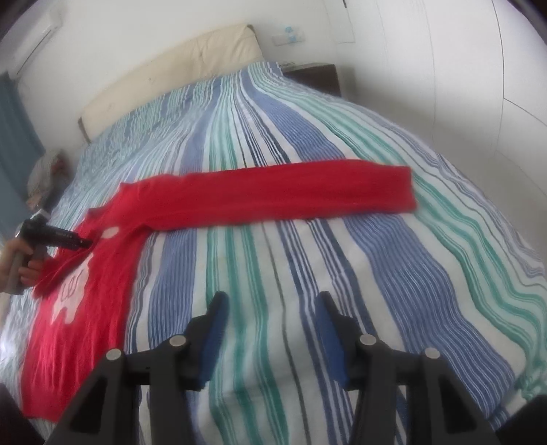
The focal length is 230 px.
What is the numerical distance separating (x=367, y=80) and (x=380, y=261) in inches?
62.08

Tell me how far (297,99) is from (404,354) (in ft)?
1.737

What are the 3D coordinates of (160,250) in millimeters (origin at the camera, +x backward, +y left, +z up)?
(-240, 133, -32)

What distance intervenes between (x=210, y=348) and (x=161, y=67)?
1.823 metres

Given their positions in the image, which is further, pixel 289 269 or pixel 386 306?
pixel 289 269

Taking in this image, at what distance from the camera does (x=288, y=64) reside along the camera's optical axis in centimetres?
143.9

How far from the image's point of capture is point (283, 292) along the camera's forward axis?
16.6 cm

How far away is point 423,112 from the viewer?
0.820 meters

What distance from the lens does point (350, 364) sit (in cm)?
6.5

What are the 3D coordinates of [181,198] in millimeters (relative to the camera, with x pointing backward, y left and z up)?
(-303, 132, 37)

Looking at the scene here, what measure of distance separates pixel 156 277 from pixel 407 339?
0.767ft

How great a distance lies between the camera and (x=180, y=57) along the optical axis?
1194mm

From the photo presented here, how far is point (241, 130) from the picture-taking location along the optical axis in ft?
1.394

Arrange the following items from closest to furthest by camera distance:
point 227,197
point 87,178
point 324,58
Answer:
point 227,197 → point 87,178 → point 324,58

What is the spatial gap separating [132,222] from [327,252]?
297mm

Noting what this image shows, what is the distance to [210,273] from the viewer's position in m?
0.198

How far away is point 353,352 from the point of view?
6.9cm

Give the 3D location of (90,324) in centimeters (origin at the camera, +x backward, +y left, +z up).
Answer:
(-18.0, 21.9, -11.6)

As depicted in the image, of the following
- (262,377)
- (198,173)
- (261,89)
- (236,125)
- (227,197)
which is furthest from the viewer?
(261,89)

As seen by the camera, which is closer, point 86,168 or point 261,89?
point 261,89

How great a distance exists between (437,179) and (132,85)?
190.8cm

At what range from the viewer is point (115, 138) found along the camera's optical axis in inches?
48.58

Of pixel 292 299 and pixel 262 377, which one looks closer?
pixel 262 377
